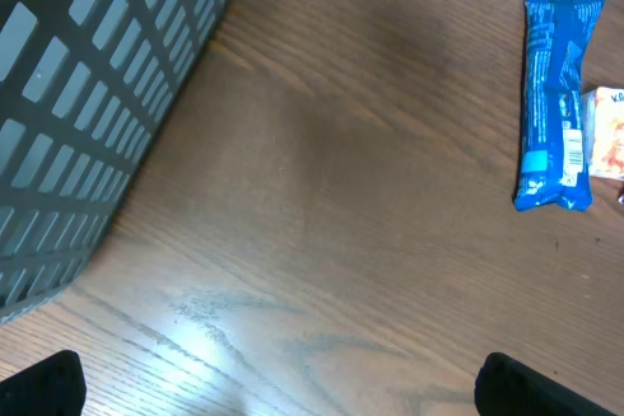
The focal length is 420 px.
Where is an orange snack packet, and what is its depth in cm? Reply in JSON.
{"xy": [619, 110], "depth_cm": 35.2}
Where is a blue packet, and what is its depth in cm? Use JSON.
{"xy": [562, 19], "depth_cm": 35.8}
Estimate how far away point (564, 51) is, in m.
0.355
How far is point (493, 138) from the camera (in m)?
0.378
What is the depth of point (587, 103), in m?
0.360
